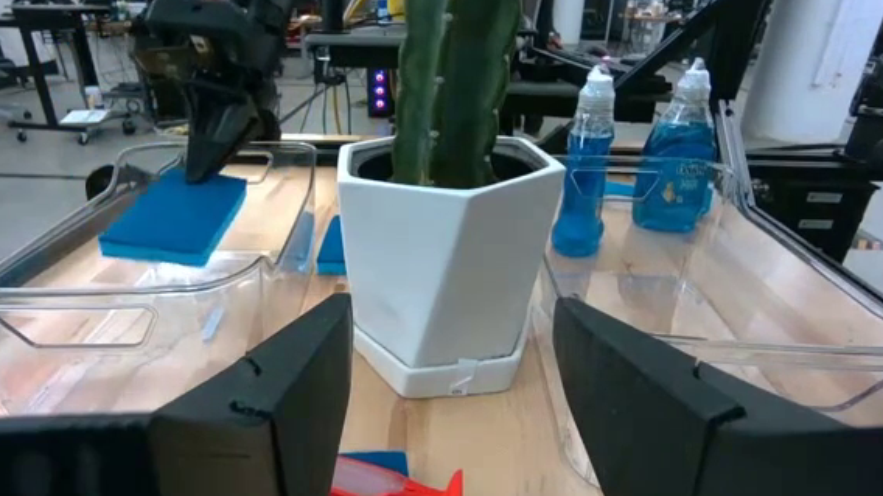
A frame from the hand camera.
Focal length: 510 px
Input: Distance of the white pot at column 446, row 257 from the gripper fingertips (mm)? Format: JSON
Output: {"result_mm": 166}
